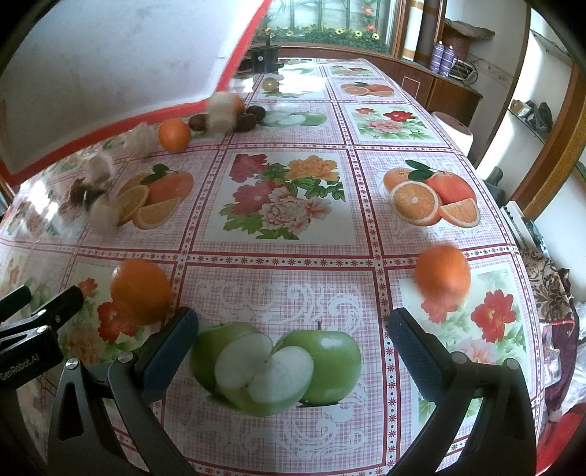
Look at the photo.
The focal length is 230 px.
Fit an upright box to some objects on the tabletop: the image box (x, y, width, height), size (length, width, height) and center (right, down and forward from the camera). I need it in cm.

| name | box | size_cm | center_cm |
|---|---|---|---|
| orange fruit | [110, 259, 61, 67] | [3.3, 3.1, 2.8] | [-8.1, 3.1, 10.0] |
| orange fruit | [415, 244, 56, 62] | [3.3, 3.0, 2.3] | [8.5, 2.2, 10.6] |

